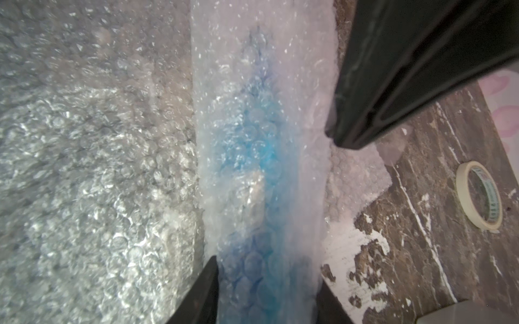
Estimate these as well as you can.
Looking through the camera, the pale tape roll is about 27.2 cm away.
The lateral move that lines the hand up with the pale tape roll is 32.1 cm right.
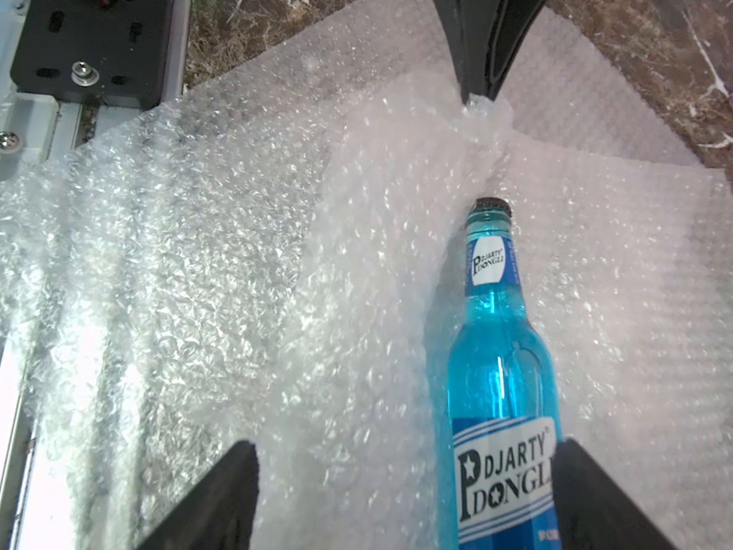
Looking through the camera, the dark cap is about 23.4 cm away.
The lateral move that lines the hand up with the dark cap is 4.6 cm right.
